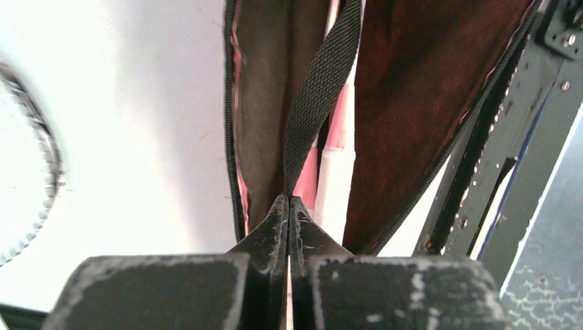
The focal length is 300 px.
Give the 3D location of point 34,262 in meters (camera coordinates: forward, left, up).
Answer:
(0.269, 0.238, -0.089)

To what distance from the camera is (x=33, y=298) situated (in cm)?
27.5

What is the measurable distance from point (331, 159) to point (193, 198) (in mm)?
164

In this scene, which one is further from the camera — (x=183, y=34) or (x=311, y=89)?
(x=183, y=34)

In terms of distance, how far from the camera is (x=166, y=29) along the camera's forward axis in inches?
10.25

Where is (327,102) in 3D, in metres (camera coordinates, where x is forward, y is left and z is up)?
(0.143, -0.017, 0.031)

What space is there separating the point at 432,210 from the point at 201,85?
1.002 feet

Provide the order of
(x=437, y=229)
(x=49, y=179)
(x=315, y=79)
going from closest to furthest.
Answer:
(x=315, y=79)
(x=49, y=179)
(x=437, y=229)

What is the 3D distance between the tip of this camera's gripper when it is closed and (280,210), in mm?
30

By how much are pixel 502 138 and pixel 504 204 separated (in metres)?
0.088

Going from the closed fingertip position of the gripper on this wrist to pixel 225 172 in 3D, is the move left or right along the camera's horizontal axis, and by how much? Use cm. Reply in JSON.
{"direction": "left", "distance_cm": 6.6}

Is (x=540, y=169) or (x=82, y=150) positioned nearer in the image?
(x=82, y=150)

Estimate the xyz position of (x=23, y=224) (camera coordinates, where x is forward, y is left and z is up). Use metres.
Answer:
(0.258, 0.237, -0.051)

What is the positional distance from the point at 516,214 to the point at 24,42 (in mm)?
564

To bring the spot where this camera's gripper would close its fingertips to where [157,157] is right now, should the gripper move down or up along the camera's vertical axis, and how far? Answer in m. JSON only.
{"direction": "up", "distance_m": 0.026}

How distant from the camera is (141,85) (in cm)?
26.4

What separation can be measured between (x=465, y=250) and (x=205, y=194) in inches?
13.30

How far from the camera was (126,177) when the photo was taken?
27.5 centimetres

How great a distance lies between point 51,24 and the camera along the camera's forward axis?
24.1 centimetres

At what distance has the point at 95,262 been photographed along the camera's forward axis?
34 millimetres

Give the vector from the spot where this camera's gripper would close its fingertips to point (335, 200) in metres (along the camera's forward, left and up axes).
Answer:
(0.046, -0.030, -0.005)

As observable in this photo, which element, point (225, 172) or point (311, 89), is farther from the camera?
point (225, 172)

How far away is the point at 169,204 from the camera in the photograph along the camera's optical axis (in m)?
0.289

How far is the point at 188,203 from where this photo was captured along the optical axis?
0.293 m

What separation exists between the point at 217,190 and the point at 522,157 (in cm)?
38.1

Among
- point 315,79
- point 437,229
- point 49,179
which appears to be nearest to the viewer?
point 315,79

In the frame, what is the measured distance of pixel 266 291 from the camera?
49 millimetres
